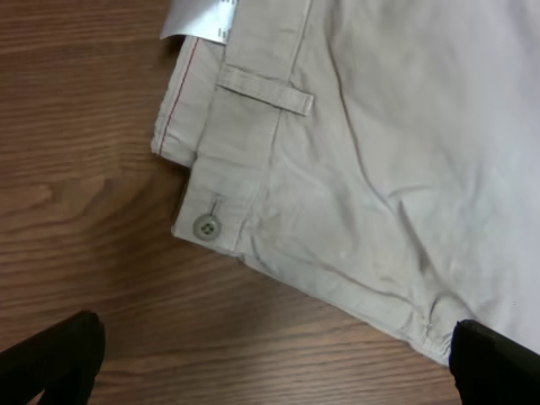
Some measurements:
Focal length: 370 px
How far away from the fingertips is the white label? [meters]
I'd put it at 0.219 m.
